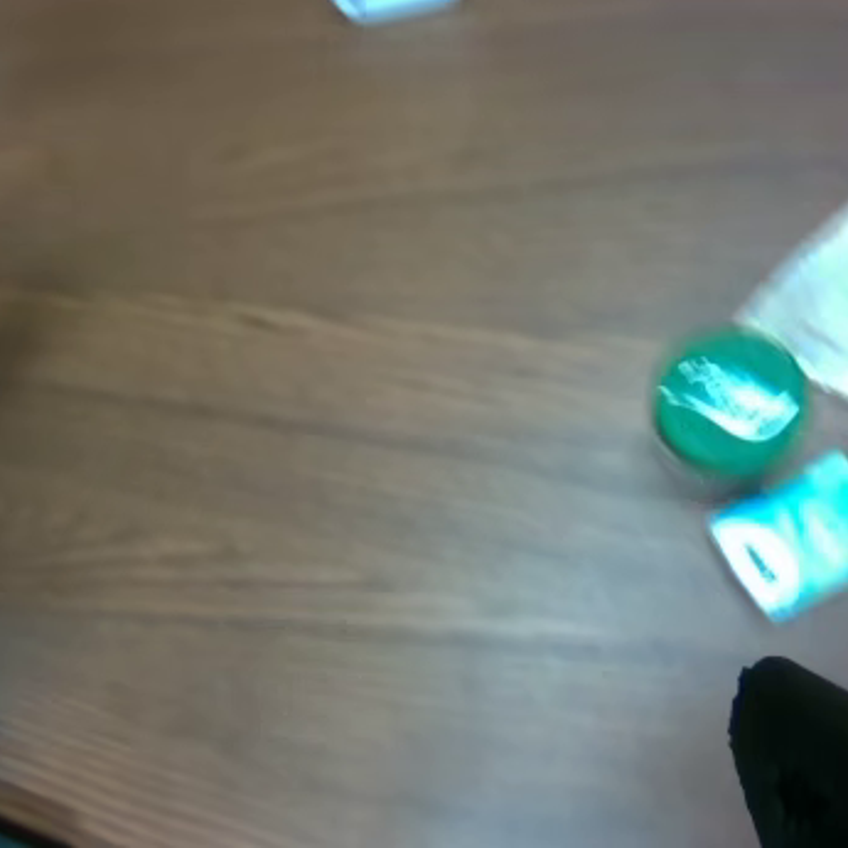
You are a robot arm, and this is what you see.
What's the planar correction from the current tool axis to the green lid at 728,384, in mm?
Move 162 millimetres to the right and 68 millimetres down.
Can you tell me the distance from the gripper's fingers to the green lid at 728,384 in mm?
About 308 millimetres straight-line.
